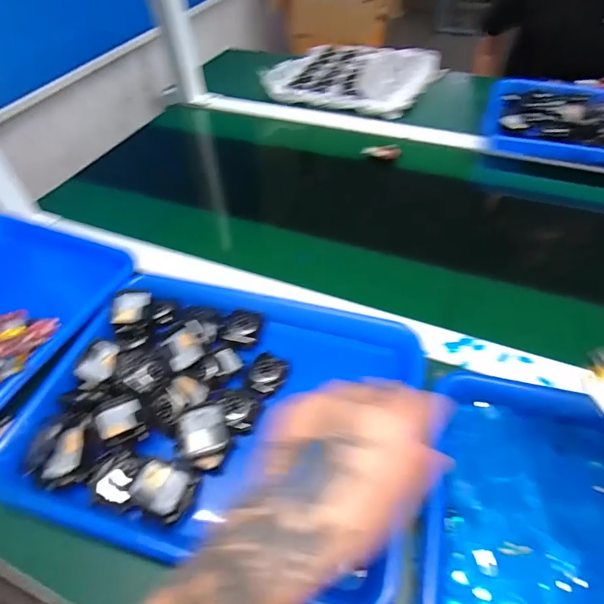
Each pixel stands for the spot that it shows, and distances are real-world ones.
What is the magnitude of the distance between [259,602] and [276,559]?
19 millimetres

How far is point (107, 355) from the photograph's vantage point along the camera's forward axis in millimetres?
402

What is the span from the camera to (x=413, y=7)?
91.24 inches

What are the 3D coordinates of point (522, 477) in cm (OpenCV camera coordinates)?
(18.2, 14.4, 33.8)

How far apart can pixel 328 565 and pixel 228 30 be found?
5.827ft

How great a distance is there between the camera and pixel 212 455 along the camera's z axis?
347 millimetres

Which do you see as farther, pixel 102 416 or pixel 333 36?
pixel 333 36

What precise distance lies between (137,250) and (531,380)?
460 millimetres

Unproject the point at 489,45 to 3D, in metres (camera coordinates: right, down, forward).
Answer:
(0.475, -0.647, 1.035)

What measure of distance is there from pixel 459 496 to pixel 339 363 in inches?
6.06

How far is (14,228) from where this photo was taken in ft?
1.710

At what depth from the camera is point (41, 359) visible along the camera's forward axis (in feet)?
1.289

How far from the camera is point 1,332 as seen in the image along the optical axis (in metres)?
0.409

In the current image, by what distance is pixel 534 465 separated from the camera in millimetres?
342

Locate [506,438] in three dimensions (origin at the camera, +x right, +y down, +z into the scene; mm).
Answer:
(176, 118, 353)

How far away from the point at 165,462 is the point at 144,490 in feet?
0.083

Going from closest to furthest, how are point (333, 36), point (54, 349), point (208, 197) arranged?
point (54, 349) < point (208, 197) < point (333, 36)

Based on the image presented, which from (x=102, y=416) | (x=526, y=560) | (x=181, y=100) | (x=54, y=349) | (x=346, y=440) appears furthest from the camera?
(x=181, y=100)

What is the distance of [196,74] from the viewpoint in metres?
0.793

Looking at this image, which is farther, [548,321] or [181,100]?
[181,100]

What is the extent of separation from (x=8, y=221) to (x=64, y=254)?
0.073 metres

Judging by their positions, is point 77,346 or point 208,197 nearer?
point 77,346

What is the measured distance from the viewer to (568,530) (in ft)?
1.025
